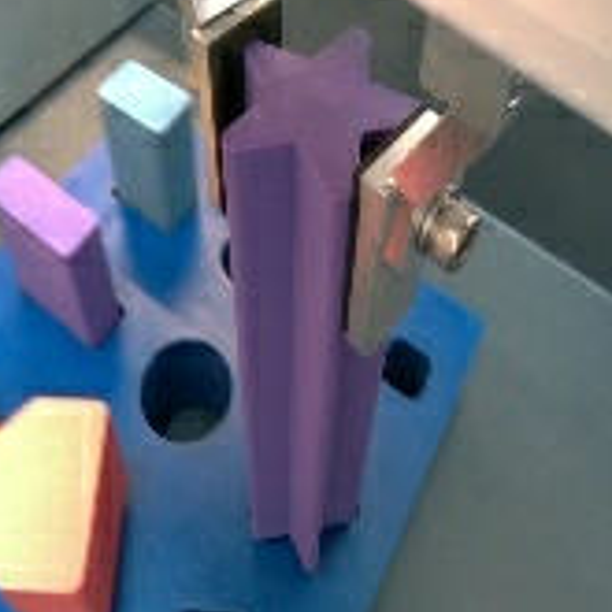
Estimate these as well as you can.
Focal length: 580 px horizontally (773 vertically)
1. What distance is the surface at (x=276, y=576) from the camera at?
Approximately 22.9 centimetres.
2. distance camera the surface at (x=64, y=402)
It's roughly 20.1 centimetres from the lens.
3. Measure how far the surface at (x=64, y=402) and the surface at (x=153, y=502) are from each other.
Around 5.7 centimetres.
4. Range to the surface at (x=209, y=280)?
Its depth is about 29.7 centimetres.
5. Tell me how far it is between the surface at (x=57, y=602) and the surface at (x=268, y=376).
~8.9 centimetres
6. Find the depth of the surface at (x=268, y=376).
Looks like 17.0 centimetres.
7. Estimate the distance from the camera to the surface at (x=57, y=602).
Somewhere near 17.7 centimetres.
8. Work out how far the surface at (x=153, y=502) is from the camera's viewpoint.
I'd estimate 23.8 centimetres.
